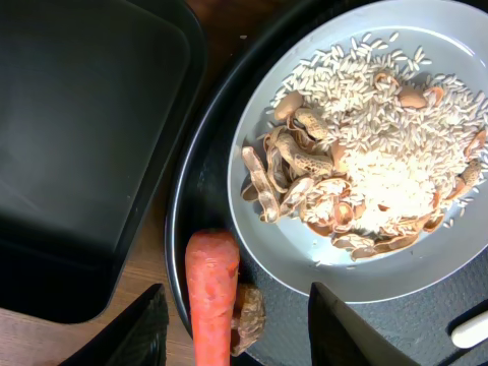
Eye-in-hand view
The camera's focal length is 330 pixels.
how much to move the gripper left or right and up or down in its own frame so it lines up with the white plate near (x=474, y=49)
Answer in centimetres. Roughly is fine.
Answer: 13 right, 6 up
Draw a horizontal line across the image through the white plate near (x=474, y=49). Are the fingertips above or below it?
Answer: below
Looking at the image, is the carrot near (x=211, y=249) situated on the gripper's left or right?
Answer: left
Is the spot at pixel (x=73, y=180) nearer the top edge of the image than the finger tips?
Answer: yes
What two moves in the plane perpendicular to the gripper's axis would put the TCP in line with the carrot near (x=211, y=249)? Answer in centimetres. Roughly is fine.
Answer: 2 left, 5 down
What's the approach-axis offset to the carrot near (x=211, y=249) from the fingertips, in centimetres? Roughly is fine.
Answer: 9
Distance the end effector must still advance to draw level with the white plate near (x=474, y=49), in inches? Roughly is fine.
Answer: 5
